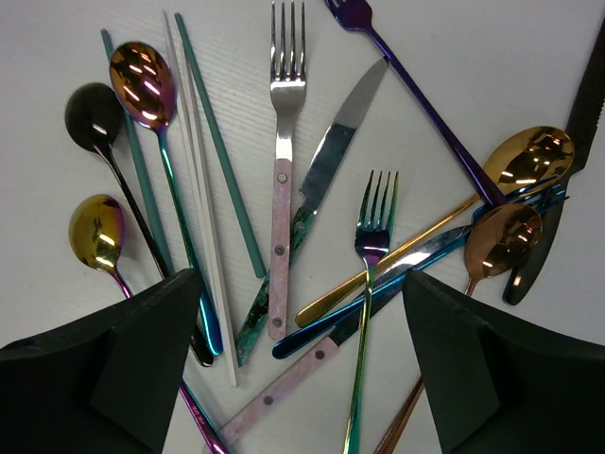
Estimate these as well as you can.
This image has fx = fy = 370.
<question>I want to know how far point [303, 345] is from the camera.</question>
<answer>About 24.5 centimeters.</answer>
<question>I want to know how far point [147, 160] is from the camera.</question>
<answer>About 25.1 centimeters.</answer>
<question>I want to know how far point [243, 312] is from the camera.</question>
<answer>About 24.9 centimeters.</answer>
